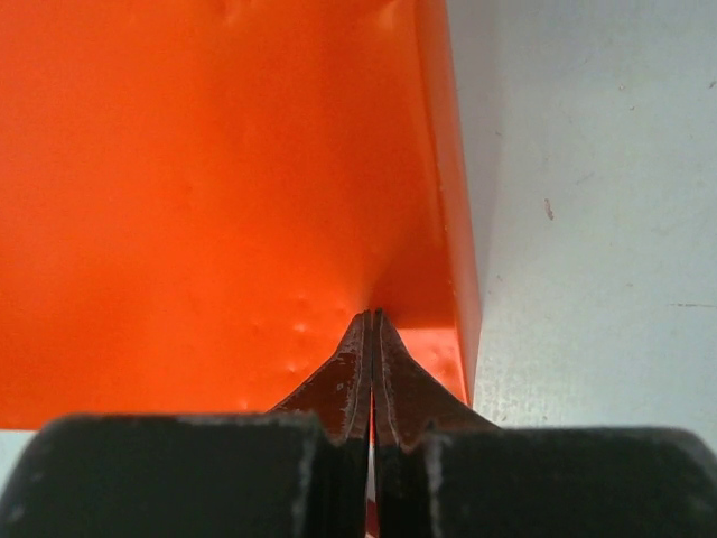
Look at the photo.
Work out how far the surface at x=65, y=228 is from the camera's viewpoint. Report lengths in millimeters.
212 mm
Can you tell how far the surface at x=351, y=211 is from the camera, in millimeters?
174 mm
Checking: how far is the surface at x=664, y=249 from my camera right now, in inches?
7.3 in
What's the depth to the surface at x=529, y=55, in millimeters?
174 mm
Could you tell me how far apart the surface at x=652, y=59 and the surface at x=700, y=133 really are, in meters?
0.032 m
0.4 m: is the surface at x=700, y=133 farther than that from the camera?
no
